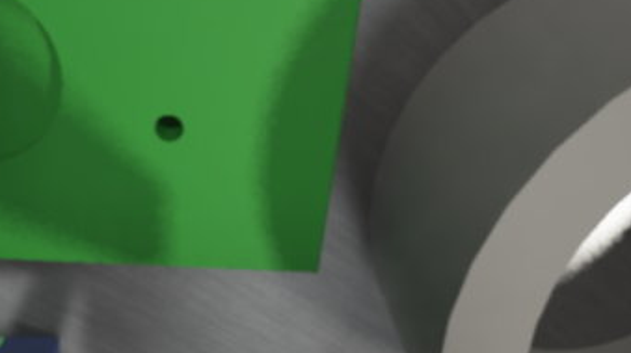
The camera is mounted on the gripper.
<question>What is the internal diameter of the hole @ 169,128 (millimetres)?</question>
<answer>5</answer>
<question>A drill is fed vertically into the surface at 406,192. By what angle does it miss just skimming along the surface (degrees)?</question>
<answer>0</answer>
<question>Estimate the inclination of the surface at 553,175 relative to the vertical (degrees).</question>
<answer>90</answer>
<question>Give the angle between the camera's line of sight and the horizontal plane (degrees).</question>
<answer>65</answer>
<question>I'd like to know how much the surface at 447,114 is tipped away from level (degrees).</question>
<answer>90</answer>
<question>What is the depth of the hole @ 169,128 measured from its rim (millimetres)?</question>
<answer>7</answer>
